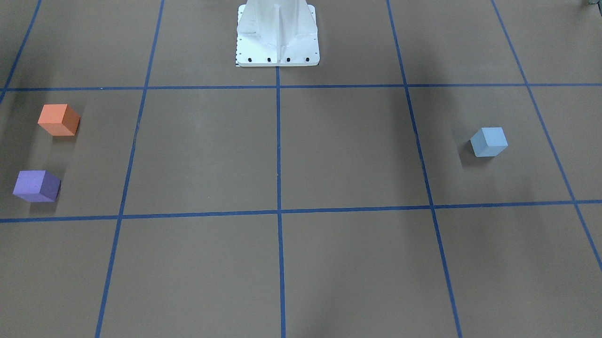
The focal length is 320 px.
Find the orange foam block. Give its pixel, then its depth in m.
(57, 119), 0.842 m
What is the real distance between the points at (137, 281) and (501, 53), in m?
1.295
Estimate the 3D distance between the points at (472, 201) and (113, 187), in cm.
95.1
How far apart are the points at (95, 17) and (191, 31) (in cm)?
32.0
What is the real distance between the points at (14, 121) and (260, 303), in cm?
84.0
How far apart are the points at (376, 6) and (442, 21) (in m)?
0.240
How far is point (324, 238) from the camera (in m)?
0.811
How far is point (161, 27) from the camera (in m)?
1.072
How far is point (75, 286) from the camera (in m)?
0.738
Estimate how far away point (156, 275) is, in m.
0.754
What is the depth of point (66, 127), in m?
0.867
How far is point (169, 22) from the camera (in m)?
1.082
